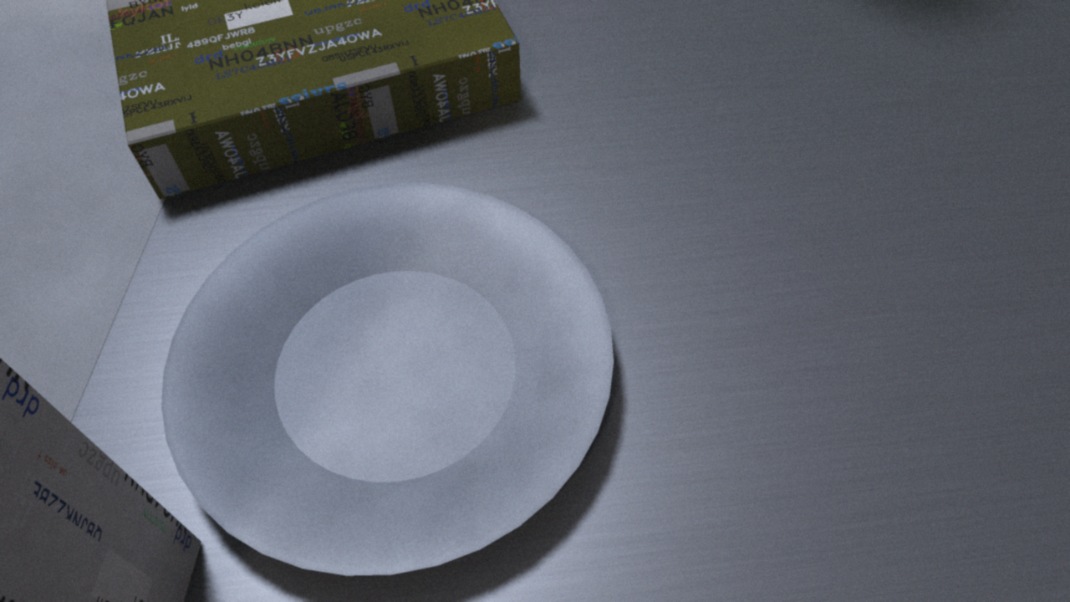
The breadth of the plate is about 5.7 in.
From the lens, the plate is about 11.0 in away.
